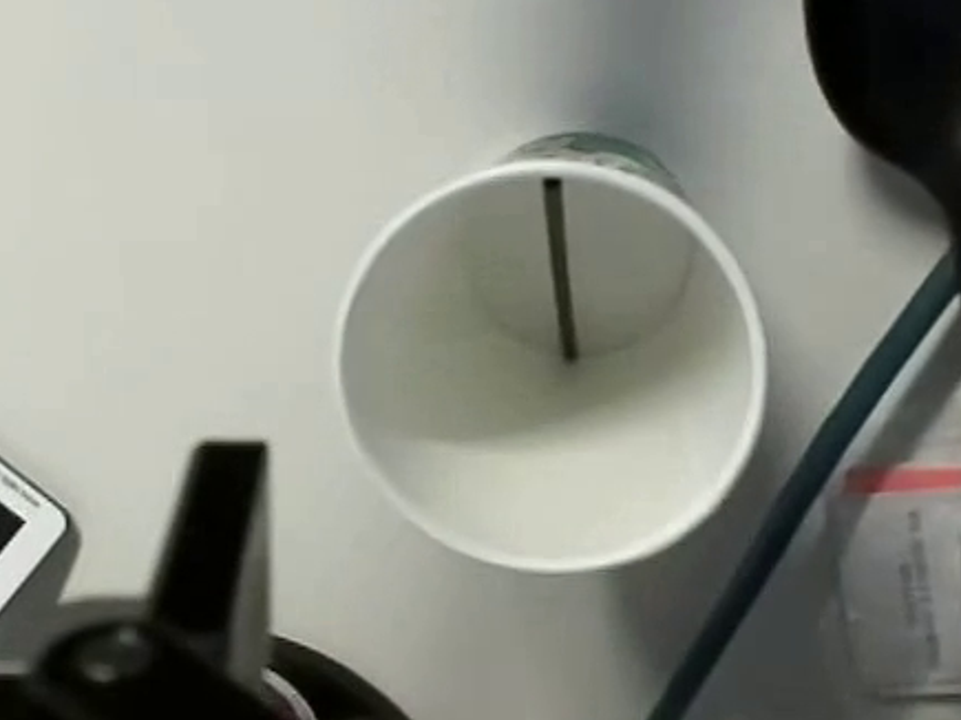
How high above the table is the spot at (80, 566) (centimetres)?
0.0
